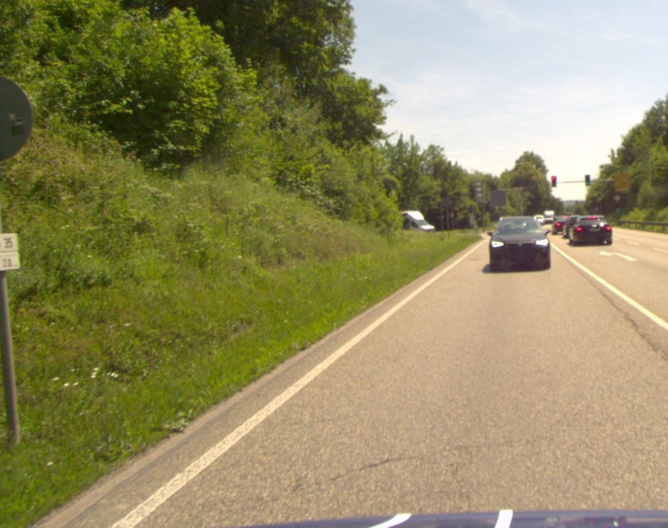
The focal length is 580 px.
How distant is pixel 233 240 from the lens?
11857mm

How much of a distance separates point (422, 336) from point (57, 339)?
13.3 feet

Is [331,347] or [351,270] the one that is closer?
[331,347]

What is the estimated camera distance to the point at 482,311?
32.2ft

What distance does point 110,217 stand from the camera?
9.74 m

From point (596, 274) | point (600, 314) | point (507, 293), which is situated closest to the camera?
point (600, 314)

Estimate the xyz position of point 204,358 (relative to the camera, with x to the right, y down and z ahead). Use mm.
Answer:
(-1368, 1096, 7762)

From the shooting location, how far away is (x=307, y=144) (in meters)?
20.7

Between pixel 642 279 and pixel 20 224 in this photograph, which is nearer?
pixel 20 224

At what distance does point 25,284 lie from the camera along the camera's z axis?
7.04m

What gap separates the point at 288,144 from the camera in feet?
69.3

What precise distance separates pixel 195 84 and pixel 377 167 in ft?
60.8

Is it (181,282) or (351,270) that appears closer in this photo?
(181,282)

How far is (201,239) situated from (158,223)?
82 centimetres

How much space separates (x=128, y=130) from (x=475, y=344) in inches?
335

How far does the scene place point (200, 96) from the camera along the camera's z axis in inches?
527

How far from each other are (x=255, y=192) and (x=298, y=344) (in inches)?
326

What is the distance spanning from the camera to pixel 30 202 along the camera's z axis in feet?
28.9

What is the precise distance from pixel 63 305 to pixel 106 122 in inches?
251

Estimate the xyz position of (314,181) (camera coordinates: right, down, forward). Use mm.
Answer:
(-415, -3005, 21982)

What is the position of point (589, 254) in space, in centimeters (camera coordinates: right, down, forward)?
(985, -30, 2089)

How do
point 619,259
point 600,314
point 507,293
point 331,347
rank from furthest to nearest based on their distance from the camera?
1. point 619,259
2. point 507,293
3. point 600,314
4. point 331,347

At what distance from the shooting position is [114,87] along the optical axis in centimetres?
1228
